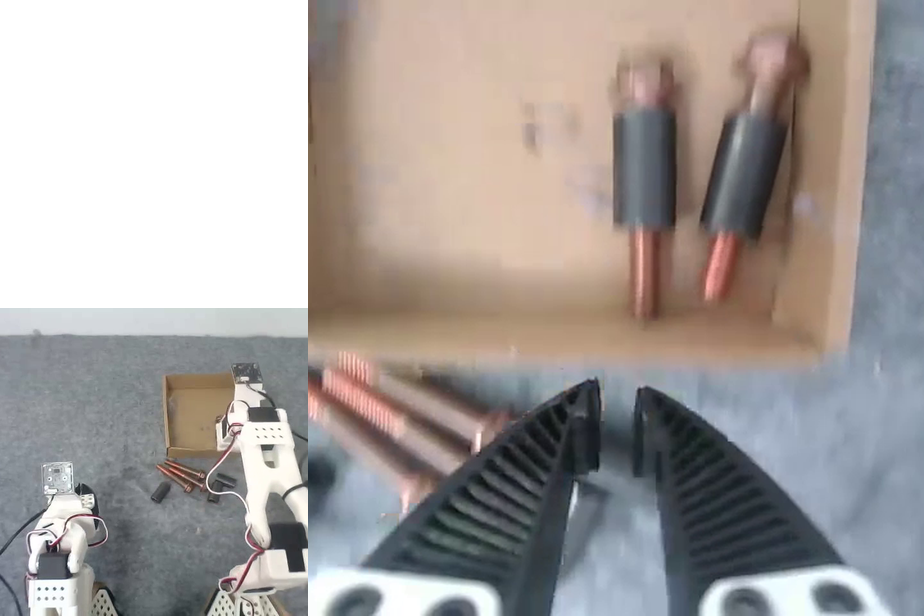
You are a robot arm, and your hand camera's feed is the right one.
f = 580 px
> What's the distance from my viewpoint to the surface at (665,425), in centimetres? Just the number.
11.6
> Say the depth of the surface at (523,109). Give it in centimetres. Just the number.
18.1
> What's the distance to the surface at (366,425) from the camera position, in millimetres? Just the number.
203
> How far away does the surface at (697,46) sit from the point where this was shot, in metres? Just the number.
0.173
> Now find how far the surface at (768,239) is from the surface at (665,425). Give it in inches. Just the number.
3.4
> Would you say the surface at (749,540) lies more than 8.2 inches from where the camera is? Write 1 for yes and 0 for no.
0
